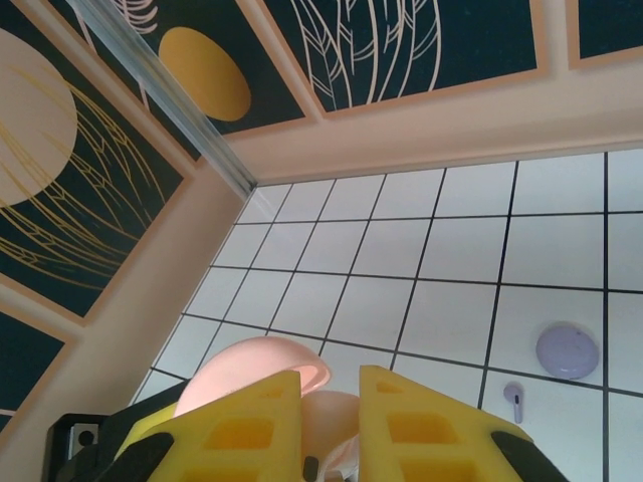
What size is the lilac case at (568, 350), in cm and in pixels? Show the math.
Physical size: about 5.8 cm
Edges: (568, 321), (568, 380)
Apparent size = 380 - 321 = 59 px
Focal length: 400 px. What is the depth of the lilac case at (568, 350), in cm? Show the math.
Distance = focal length * physical size / apparent size = 400 * 5.8 / 59 = 39.3 cm
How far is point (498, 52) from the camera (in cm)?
47.1
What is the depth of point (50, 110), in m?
0.587
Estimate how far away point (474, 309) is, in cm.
44.5
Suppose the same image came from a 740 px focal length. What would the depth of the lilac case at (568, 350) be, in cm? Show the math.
Distance = focal length * physical size / apparent size = 740 * 5.8 / 59 = 72.7 cm
